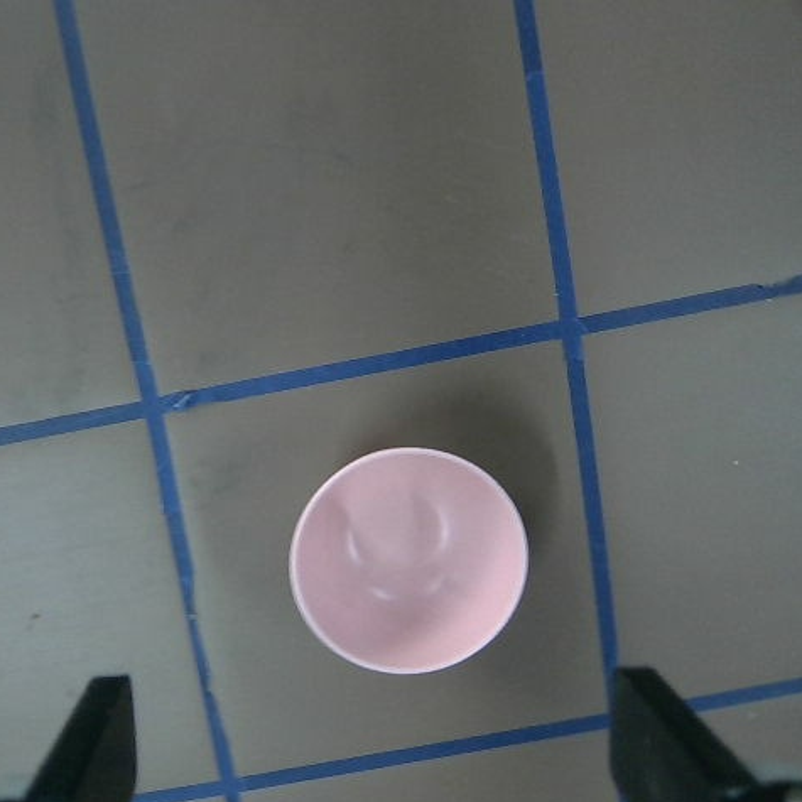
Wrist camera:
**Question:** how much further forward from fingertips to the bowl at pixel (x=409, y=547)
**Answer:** Around 28.2 cm

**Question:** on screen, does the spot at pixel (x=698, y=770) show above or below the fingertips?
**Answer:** Below

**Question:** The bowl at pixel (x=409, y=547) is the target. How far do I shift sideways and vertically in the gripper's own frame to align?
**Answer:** 4.3 cm right, then 5.1 cm down

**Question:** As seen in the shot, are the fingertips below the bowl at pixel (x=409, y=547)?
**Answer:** Yes

